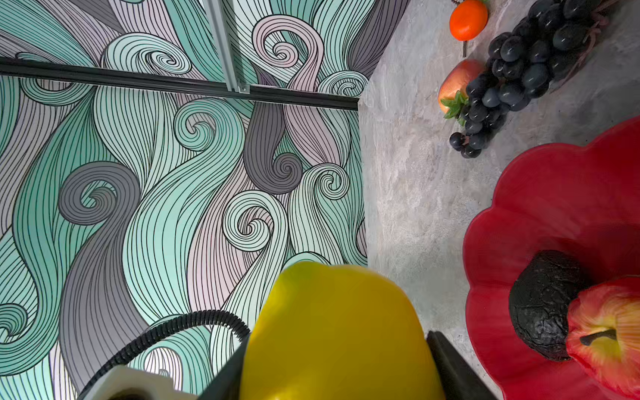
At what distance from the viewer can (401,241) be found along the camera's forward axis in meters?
0.52

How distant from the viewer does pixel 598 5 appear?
0.541ft

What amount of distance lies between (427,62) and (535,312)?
1.303 ft

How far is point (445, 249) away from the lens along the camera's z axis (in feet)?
1.24

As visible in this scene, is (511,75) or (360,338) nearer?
(360,338)

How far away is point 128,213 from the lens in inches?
28.12

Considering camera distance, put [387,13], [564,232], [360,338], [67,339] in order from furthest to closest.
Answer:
[67,339] > [387,13] > [564,232] > [360,338]

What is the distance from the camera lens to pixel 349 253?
78.1 cm

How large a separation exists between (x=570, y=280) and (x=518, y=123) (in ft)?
0.53

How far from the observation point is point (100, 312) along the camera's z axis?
26.32 inches

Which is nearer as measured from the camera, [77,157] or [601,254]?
[601,254]

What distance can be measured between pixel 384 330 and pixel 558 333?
202mm

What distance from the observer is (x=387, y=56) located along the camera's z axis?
1.941 feet

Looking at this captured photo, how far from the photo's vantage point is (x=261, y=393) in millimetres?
66

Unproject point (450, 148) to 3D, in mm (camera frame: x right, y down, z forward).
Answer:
(201, -73, 366)

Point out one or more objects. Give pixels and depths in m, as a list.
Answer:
- lemon [340, 349]: 0.065 m
- dark avocado [542, 302]: 0.183 m
- red apple [636, 342]: 0.116 m
- bowl [577, 197]: 0.183 m

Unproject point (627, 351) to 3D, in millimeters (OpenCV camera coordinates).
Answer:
(168, 78, 120)

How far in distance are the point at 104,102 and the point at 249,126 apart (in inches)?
14.90
